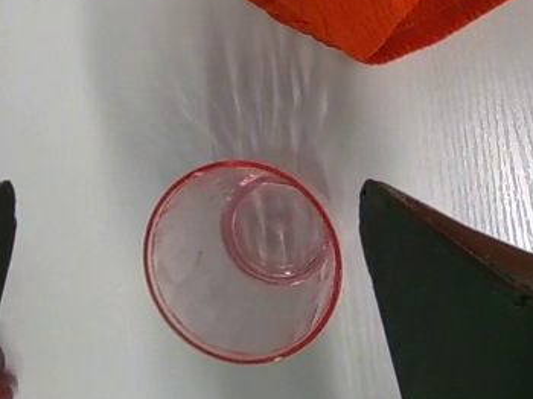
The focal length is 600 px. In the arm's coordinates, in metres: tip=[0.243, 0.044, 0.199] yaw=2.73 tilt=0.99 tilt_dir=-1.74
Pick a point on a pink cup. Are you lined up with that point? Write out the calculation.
Pink cup: at (244, 261)
Where the gripper would land if lowered straight down: (306, 176)
Error right in the image ≈ -0.035 m
Error up in the image ≈ -0.048 m
Image right, in the arm's axes = (cos(yaw), sin(yaw)) = (cos(2.73), sin(2.73)) = (-0.916, 0.400)
Image up, in the arm's axes = (-sin(yaw), cos(yaw)) = (-0.400, -0.916)
Move = error right × image right + error up × image up = -0.035 × (-0.916, 0.400) + (-0.048) × (-0.400, -0.916) = (0.051, 0.030) m
Target = tip + move = (0.243, 0.044) + (0.051, 0.030) = (0.294, 0.074) m
Distance to move = √(0.051² + 0.030²) = 0.059 m
Lined up (within 0.02 m)? 0.059 ≥ 0.02, so no
